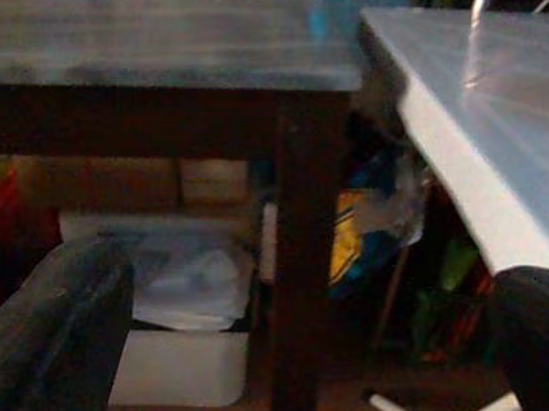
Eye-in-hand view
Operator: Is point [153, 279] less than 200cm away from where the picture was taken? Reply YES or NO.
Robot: YES
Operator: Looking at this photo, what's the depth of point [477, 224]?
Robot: I'd estimate 30.3cm.
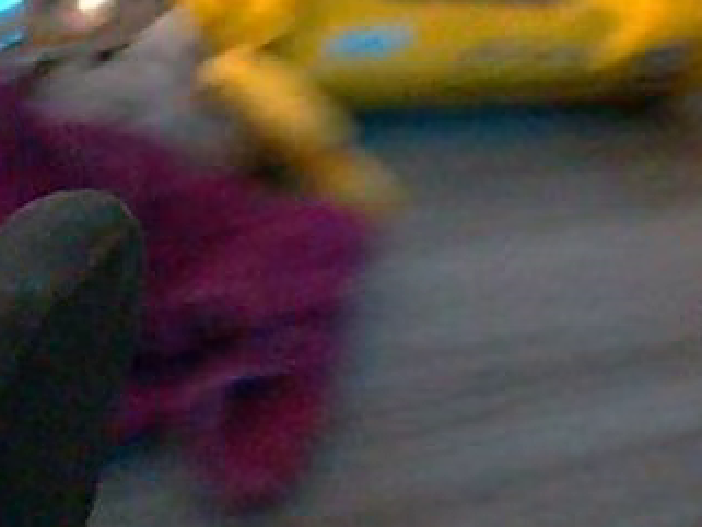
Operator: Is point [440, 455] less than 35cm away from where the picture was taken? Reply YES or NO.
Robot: YES
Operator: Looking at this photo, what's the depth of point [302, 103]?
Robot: I'd estimate 26.3cm.
